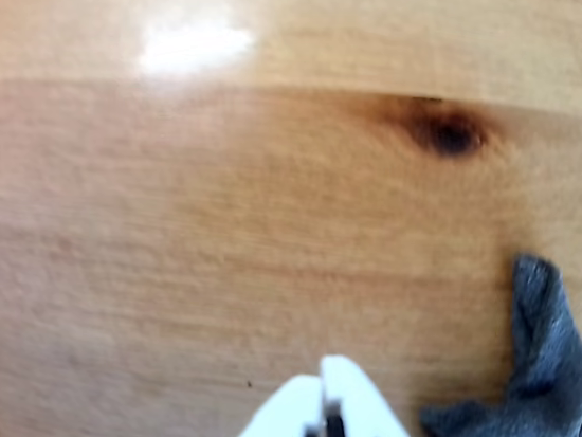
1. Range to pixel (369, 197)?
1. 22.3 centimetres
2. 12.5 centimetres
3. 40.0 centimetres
2
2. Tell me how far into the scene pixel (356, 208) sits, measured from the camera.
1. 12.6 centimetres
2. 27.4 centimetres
1
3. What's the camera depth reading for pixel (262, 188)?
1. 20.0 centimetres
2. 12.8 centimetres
2
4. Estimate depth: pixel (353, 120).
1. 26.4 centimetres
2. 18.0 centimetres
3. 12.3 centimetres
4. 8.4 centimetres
3
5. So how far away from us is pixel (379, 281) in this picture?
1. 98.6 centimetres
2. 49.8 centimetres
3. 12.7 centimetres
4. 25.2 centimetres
3
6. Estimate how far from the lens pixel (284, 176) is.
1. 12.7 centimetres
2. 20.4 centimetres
1
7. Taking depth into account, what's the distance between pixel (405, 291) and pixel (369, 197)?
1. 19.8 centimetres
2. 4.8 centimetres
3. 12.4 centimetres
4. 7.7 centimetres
2
